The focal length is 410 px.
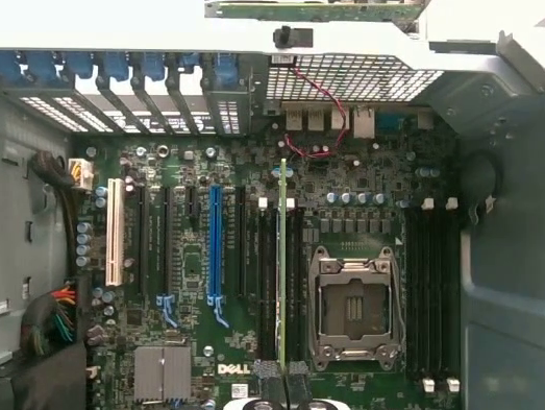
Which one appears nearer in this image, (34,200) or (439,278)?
(34,200)

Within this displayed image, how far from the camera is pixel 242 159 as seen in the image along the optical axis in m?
0.348

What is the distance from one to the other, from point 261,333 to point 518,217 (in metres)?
0.208

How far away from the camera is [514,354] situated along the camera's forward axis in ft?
0.911

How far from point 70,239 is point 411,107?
0.295 m

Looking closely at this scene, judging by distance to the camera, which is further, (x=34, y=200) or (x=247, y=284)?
(x=247, y=284)

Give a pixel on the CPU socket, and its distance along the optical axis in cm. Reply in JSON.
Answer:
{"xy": [351, 305], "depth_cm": 34.0}

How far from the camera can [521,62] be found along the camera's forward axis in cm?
21.9

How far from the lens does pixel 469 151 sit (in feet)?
1.111

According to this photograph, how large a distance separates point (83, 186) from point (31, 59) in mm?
120

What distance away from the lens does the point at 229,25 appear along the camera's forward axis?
0.202 meters

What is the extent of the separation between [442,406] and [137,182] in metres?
0.318

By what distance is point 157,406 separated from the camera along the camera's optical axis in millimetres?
325

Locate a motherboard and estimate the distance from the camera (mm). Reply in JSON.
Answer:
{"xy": [190, 279], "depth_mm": 338}

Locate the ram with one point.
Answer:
[282, 237]

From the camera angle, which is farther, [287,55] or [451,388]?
[451,388]

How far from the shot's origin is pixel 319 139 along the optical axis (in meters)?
0.349

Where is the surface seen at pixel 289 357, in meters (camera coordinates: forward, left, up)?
(0.333, -0.014, -0.125)

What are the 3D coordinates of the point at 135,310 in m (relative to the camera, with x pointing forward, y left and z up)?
(0.333, 0.113, -0.087)

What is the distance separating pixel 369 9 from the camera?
11.93 inches
